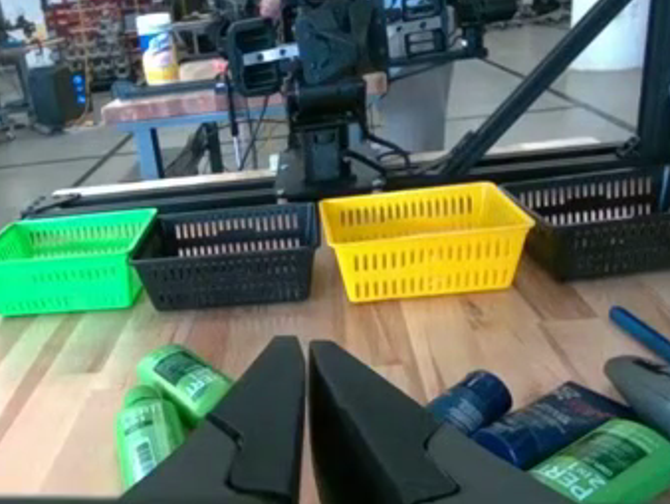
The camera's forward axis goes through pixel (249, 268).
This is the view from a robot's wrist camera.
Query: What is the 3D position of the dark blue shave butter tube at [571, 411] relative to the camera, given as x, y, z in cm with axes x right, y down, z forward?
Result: (17.5, 7.8, 34.5)
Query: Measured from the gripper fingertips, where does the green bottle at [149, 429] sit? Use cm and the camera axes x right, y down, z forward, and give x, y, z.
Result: (-6.5, 7.1, 24.9)
